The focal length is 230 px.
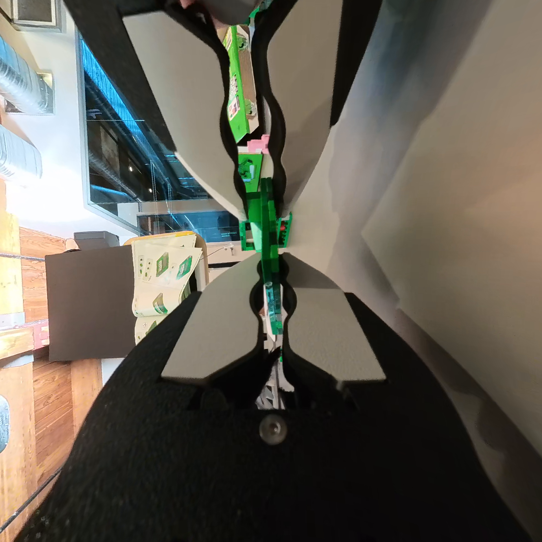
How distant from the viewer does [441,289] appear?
82 mm

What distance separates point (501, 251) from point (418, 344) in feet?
0.158

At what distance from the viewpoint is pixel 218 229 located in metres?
4.339

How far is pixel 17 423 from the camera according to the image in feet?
7.515

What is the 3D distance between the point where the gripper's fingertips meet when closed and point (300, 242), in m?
0.119

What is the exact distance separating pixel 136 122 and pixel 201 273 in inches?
212.81

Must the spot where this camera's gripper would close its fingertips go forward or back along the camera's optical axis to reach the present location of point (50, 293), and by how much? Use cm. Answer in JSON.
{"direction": "forward", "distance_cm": 47.7}

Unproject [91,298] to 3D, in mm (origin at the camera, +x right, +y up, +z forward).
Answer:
(-472, -72, 599)

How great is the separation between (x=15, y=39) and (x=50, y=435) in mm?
4763

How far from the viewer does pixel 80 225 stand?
123.78 inches

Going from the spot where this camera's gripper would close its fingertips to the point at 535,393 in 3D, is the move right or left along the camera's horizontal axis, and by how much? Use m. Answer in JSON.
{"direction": "right", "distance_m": 0.066}

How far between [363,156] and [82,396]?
489.3 centimetres

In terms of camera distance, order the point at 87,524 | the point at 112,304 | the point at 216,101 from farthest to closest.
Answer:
1. the point at 112,304
2. the point at 216,101
3. the point at 87,524

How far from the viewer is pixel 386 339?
0.075 m

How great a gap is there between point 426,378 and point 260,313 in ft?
1.821

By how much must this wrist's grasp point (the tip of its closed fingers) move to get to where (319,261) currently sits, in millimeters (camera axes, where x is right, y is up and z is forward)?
(42, -1, 57)

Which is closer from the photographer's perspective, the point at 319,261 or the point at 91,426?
the point at 91,426

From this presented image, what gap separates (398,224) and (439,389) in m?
0.067

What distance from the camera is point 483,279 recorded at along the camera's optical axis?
6.7 centimetres

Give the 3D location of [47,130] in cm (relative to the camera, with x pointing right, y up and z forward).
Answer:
(-247.3, 155.1, 251.6)

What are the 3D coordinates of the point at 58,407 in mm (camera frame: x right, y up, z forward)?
(-2979, -1909, 3180)

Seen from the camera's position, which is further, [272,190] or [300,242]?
[300,242]

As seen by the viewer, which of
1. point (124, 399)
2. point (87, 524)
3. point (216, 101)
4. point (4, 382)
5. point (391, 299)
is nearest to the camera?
point (87, 524)

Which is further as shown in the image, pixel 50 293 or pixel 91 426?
pixel 50 293

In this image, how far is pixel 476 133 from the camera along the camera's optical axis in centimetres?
6.6

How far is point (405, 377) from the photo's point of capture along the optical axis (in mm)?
64

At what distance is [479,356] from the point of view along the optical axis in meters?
0.070
